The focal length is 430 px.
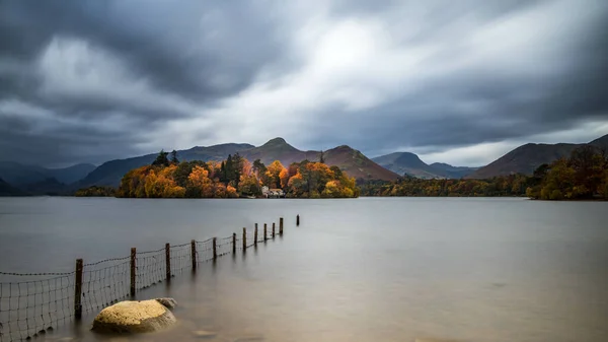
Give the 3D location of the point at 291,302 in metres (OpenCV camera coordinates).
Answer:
(-0.53, 5.52, 17.84)

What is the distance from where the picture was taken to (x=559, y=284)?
21.6m

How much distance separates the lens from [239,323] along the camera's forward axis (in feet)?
48.0

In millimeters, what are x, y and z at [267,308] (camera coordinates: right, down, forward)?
(-1462, 5408, 16828)

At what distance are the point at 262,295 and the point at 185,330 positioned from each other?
577cm

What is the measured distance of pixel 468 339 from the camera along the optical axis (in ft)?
43.3

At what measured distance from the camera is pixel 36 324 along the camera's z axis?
1472 centimetres

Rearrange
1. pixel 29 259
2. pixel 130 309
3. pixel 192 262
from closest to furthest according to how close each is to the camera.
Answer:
pixel 130 309 → pixel 192 262 → pixel 29 259

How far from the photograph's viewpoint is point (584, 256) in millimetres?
31375

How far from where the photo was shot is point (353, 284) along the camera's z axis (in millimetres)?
21656

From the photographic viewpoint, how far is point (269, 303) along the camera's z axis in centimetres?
1756

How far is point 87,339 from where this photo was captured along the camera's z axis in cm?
1288

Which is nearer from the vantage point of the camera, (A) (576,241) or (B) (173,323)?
(B) (173,323)

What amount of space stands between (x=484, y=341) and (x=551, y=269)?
16233mm

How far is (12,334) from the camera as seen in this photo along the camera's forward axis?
1362 centimetres

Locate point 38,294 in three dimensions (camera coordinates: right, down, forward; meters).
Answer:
(-11.92, 5.54, 19.08)

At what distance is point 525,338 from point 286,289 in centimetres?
1061

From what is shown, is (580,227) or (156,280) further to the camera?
(580,227)

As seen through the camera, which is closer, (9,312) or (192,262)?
(9,312)

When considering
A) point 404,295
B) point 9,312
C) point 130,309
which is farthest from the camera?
point 404,295

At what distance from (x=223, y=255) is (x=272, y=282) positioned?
1026cm

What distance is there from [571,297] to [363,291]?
913 cm

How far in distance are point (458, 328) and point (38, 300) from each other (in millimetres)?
16800
